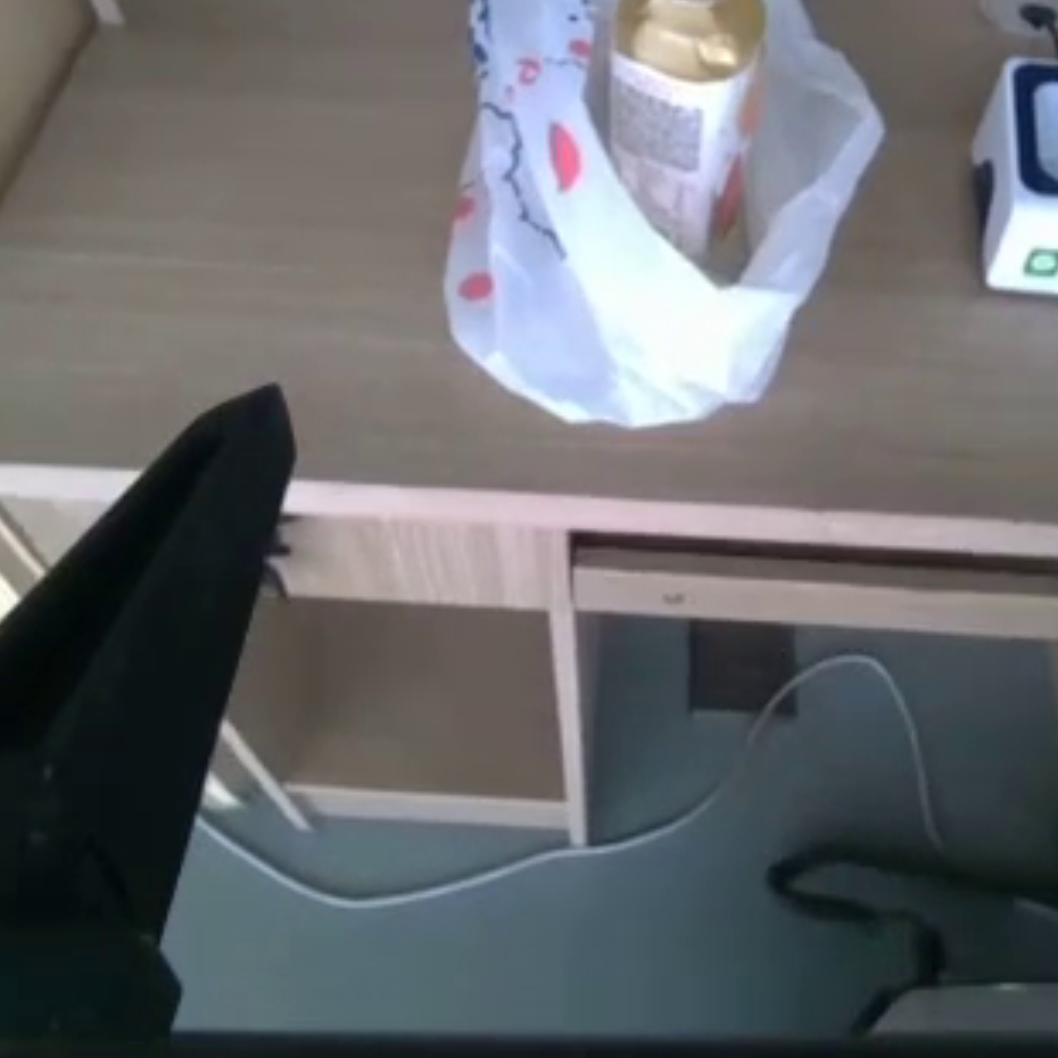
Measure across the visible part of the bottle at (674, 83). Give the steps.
Real span ~ 6.4 cm
Opposite edges: (612, 78), (755, 90)
Span in the image = sqrt((755 - 612)**2 + (90 - 78)**2) = 144 px
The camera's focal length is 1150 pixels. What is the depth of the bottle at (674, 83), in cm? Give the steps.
Depth = focal length * real span / span in the image = 1150 * 6.4 / 144 = 51.1 cm
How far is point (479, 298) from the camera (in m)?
0.54
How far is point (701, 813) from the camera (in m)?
1.15
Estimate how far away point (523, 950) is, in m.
1.08
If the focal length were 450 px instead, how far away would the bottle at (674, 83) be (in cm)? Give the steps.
Depth = focal length * real span / span in the image = 450 * 6.4 / 144 = 20.0 cm
